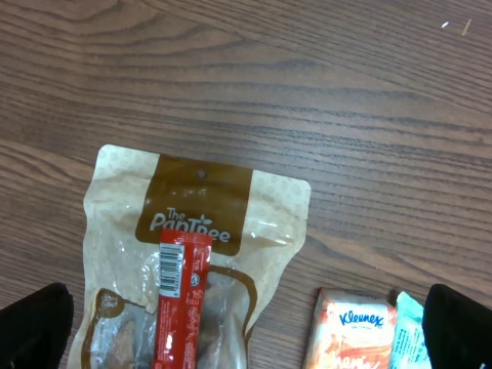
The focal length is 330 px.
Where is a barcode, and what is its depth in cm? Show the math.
Location: (171, 254)
Opposite edges: (172, 244), (172, 296)
Span in pixels = 296 - 244 = 52 px
True span: about 3.3 cm
Depth = focal length * true span / span in pixels = 330 * 3.3 / 52 = 20.9 cm
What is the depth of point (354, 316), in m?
0.224
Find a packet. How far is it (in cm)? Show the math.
Location: (351, 341)
Opposite edges: (312, 327), (392, 341)
Span in pixels = sqrt((392 - 312)^2 + (341 - 327)^2) = 81 px
True span: about 5.4 cm
Depth = focal length * true span / span in pixels = 330 * 5.4 / 81 = 22.0 cm
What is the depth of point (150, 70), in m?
0.242
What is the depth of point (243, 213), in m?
0.227
